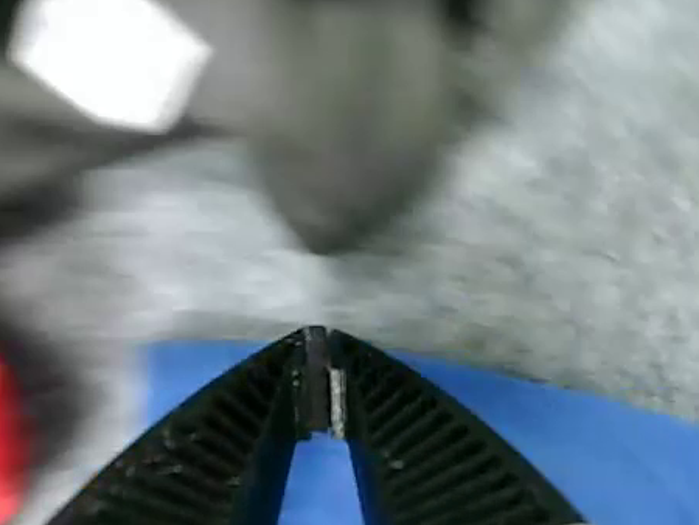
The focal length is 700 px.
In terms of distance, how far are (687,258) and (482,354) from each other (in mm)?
41

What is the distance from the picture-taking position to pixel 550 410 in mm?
139

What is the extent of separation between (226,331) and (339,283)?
2.4 cm

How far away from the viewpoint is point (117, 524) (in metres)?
0.084

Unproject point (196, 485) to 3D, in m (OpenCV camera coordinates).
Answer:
(-0.019, 0.028, 0.091)

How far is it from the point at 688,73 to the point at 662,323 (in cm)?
4.6

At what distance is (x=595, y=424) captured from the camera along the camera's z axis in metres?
0.140

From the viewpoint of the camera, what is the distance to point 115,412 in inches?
5.52

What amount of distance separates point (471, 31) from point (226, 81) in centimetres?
4.2

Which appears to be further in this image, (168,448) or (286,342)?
(286,342)

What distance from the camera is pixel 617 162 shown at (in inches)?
4.83

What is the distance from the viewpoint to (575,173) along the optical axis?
0.124m

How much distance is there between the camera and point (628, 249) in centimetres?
12.9

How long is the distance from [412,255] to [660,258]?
0.046 meters

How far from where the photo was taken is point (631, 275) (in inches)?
5.14

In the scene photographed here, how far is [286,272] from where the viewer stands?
130mm

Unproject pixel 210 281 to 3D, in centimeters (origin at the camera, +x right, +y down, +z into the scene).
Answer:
(-2.5, 0.3, 12.7)

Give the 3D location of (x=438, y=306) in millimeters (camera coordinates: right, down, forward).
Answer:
(17, 8, 131)

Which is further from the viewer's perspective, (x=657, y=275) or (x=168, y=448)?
(x=657, y=275)

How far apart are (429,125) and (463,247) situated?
0.023 metres
